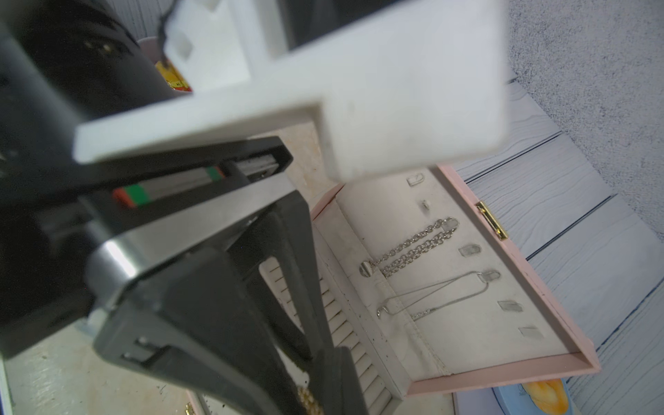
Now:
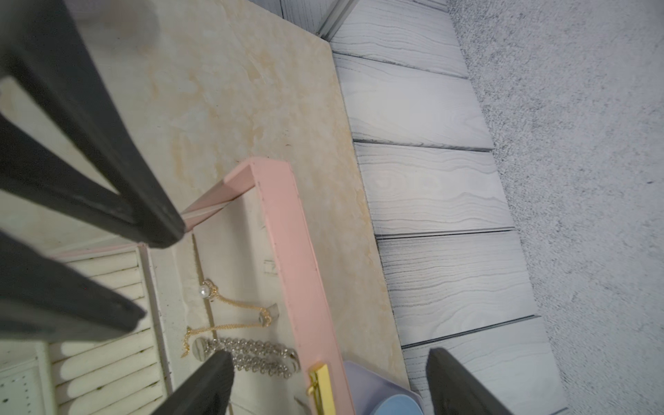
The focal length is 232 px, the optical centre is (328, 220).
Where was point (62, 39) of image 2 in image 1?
moved
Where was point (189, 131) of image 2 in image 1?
hidden
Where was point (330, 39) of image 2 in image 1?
hidden
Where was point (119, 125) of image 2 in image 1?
moved
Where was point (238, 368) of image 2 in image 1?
[400, 263]
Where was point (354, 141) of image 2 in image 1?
hidden
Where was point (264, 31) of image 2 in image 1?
hidden
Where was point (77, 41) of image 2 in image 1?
moved
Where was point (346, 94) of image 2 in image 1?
hidden
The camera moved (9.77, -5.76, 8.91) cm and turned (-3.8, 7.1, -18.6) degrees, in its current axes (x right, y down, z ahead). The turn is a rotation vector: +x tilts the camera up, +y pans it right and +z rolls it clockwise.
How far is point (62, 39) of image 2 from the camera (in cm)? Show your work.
In image 1: it moved, so can't triangulate
Estimated depth ≈ 5.3 cm
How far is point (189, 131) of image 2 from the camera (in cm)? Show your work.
In image 1: hidden, so can't triangulate
Estimated depth ≈ 32.2 cm
